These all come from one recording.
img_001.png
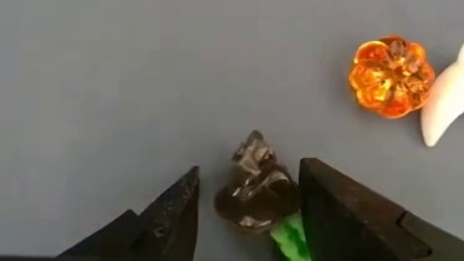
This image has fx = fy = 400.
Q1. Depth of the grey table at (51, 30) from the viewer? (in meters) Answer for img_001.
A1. about 0.106m

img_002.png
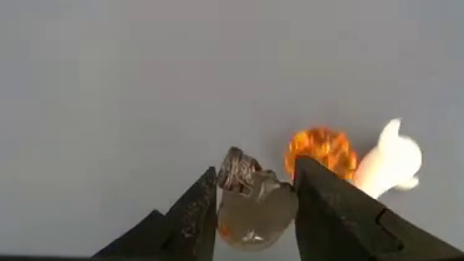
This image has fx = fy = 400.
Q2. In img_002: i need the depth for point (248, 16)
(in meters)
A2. about 0.150m

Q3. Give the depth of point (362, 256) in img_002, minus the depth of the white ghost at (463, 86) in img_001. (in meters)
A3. -0.058m

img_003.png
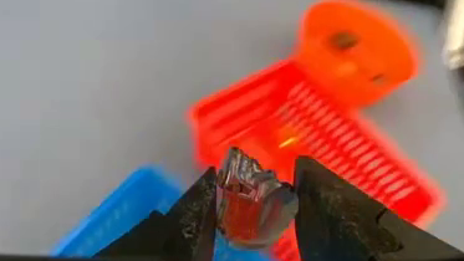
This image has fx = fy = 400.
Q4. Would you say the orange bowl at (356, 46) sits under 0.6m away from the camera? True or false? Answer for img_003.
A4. true

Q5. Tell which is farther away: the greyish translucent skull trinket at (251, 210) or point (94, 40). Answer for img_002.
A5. point (94, 40)

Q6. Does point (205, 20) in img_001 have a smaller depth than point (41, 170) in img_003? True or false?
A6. true

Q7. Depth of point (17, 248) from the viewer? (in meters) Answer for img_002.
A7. about 0.120m

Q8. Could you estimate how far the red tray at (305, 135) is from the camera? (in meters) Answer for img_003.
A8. about 0.347m

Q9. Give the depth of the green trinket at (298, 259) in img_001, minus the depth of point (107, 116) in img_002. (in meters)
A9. -0.027m

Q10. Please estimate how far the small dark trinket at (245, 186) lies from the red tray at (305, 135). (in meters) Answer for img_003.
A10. about 0.256m

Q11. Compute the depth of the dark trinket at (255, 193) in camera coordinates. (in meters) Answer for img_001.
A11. about 0.100m

